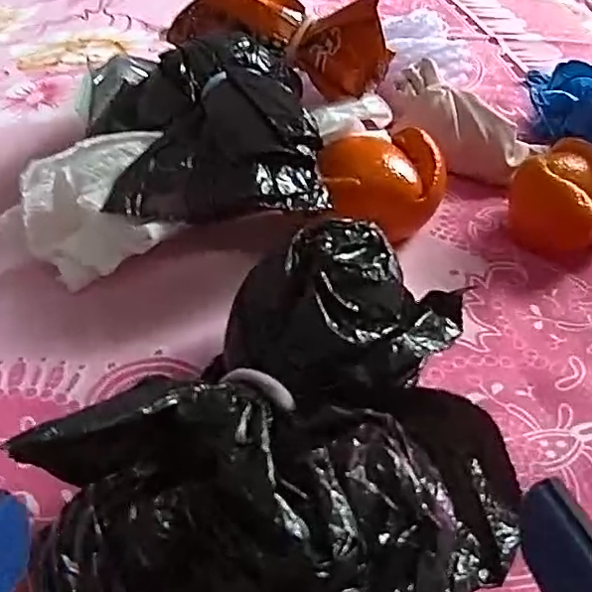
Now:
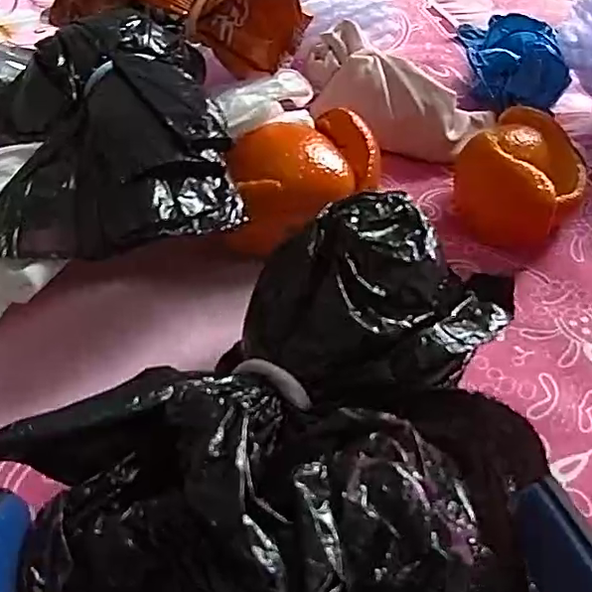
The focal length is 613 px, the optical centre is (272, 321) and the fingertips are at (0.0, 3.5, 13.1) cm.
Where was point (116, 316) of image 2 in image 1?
[214, 277]
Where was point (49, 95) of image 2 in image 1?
[170, 96]
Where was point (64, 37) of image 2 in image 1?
[185, 50]
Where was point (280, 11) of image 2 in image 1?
[367, 45]
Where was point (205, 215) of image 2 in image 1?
[297, 195]
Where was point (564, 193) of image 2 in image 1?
out of view
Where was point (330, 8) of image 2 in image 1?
[411, 47]
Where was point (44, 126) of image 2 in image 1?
[165, 120]
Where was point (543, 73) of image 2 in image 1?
out of view
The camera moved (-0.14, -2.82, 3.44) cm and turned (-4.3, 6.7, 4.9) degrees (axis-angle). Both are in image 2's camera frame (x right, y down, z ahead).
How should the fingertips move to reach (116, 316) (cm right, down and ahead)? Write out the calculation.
Match in image 1: (214, 277)
Lens distortion: small
With the camera's turn undone = (214, 277) rotated by (4.3, -6.7, -4.9) degrees = (134, 238)
Disparity in y = 238 - 316 = -78 px
Pixels from centre = 238 - 321 = -83 px
Depth = (focal length * move down - pixels from centre * move ahead) / disparity = (613 * (-2.82) - (-83) * 3.44) / (-78) = (-1728.66 - (-285.52)) / (-78) = -1443.14 / (-78) = 18.5 cm
Right of the camera = (x - centre x) * depth / focal length = (116 - 272) * 18.5 / 613 = -4.7 cm
Down from the camera = (y - centre y) * depth / focal length = (316 - 321) * 18.5 / 613 = -0.2 cm
From the fingertips = (right, down, depth) - fingertips = (-4.7, -0.2, 18.5) - (0.0, 3.5, 13.1) = (-4.7, -3.7, 5.4) cm
Between the fingers? no
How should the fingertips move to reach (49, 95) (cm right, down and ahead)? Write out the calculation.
Match in image 1: (170, 96)
Lens distortion: too large to triangulate
Estimated depth ≈ 18.7 cm
Right of the camera ≈ -7.6 cm
Down from the camera ≈ -7.6 cm
From the fingertips = (right, down, depth) - fingertips = (-7.6, -7.6, 18.7) - (0.0, 3.5, 13.1) = (-7.6, -11.1, 5.6) cm
Between the fingers? no
